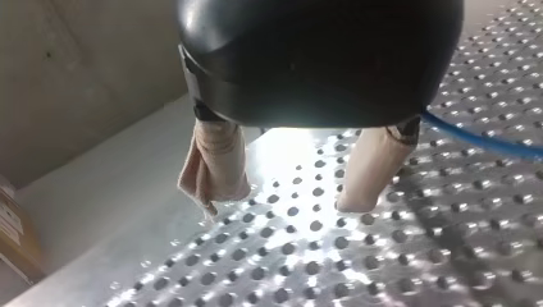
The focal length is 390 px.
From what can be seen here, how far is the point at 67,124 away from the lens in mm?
2118

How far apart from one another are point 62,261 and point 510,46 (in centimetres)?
149.5

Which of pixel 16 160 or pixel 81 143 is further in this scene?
pixel 81 143

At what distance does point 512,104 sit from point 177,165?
1.60 meters

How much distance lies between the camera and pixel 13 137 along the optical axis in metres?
1.98

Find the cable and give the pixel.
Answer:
(487, 142)

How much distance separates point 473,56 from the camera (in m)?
0.31

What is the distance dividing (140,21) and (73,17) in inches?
13.42

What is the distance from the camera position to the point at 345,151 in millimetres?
258

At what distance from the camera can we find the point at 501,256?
0.16 meters

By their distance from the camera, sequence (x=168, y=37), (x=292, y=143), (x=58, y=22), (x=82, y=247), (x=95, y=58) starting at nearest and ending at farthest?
(x=292, y=143)
(x=82, y=247)
(x=58, y=22)
(x=95, y=58)
(x=168, y=37)

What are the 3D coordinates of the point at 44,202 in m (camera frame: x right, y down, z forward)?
(-1.081, 0.174, 1.823)

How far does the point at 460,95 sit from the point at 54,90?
2.21m

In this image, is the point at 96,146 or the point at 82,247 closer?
the point at 82,247

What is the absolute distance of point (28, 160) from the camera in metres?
2.05

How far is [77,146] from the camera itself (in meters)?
2.18

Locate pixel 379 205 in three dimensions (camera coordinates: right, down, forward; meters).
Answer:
(0.055, 0.021, 0.208)

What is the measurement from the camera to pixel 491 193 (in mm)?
192
